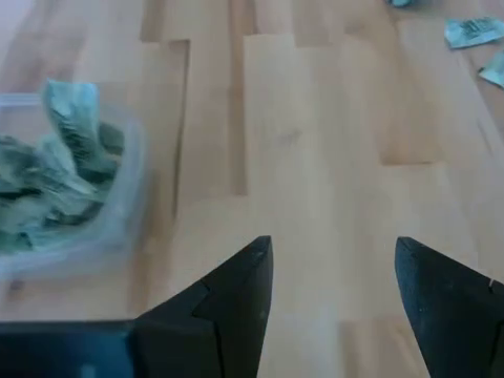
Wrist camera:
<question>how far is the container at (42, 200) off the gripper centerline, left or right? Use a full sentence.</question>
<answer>The horizontal offset in the image from the tool tip to the container at (42, 200) is 13.8 cm to the left.</answer>
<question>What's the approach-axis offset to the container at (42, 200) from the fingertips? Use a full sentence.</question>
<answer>Measured along the approach axis, the fingertips are short of the container at (42, 200) by 5.6 cm.</answer>
